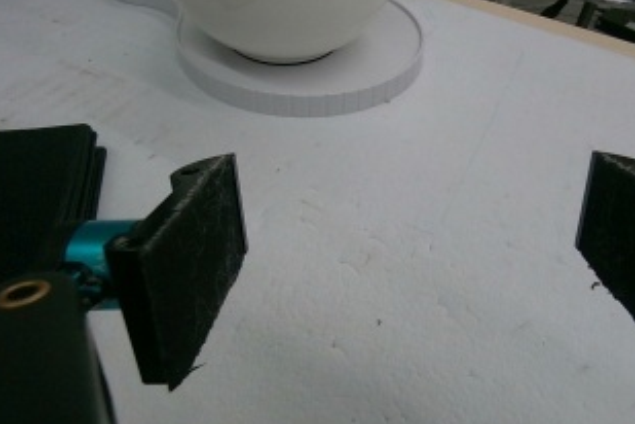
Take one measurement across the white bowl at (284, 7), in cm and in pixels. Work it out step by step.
True size ≈ 10.5 cm
Opposite edges: (183, 10), (377, 10)
Size in pixels = 377 - 183 = 194 px
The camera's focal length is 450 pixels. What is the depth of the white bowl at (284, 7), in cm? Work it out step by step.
Distance from the camera = focal length × true size / size in pixels = 450 × 10.5 / 194 = 24.4 cm
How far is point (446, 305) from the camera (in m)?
0.18
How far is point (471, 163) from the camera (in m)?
0.24
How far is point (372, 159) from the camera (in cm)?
24.0
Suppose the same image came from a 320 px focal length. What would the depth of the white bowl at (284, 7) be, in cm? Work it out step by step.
Distance from the camera = focal length × true size / size in pixels = 320 × 10.5 / 194 = 17.3 cm
